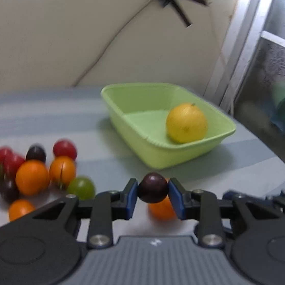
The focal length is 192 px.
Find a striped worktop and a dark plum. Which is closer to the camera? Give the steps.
Striped worktop: at (240, 165), depth ≈ 29.1 cm
Dark plum: at (153, 188), depth ≈ 13.8 cm
Comparison: 13.8 < 29.1
Answer: dark plum
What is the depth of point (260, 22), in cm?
42.9
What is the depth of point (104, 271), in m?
0.044
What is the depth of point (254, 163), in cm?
30.3
